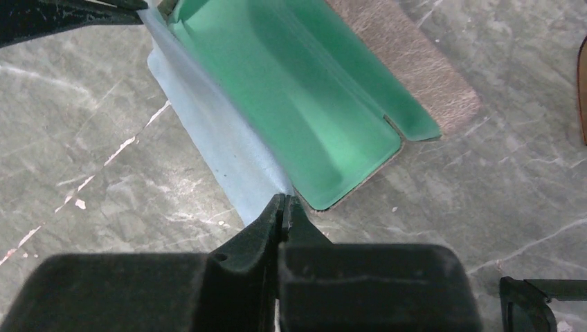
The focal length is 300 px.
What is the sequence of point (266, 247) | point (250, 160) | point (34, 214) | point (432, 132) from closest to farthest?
point (266, 247) → point (432, 132) → point (250, 160) → point (34, 214)

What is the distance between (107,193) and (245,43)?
0.141 metres

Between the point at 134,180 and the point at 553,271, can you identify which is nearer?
the point at 553,271

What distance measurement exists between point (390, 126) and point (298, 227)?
9.7 centimetres

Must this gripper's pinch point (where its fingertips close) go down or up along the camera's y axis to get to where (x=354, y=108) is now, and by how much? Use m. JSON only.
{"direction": "up", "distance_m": 0.052}

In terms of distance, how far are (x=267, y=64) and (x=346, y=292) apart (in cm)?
17.6

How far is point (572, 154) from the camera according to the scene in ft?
0.552

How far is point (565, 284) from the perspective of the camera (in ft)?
0.493

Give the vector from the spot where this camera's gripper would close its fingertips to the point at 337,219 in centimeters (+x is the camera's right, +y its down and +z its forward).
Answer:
(3.0, 1.6, 3.8)

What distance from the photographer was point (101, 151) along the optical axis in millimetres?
209

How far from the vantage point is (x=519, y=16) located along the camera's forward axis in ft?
0.557

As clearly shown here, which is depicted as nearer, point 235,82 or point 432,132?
point 432,132

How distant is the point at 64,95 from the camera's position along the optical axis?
21.2cm

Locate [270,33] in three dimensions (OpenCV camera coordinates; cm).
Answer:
(-1.8, -8.2, 18.7)

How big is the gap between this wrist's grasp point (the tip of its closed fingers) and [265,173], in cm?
2.5

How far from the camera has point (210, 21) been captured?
7.50 inches

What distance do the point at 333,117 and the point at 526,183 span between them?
11.8 centimetres

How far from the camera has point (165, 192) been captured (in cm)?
20.3

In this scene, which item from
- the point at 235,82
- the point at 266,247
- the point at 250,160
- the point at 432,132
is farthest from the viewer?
the point at 235,82

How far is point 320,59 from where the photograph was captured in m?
0.180

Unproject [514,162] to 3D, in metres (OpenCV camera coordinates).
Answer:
(0.125, -0.001, 0.172)

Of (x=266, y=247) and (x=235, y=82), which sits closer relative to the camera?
(x=266, y=247)

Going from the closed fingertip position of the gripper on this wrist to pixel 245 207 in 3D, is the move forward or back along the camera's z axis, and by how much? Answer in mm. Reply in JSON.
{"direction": "forward", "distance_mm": 38}

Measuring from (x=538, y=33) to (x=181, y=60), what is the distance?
0.204 m

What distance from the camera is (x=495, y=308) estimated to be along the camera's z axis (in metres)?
0.176

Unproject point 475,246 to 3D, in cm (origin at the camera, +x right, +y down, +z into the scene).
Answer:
(10.5, 4.9, 17.7)

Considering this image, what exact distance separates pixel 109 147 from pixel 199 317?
0.709 ft
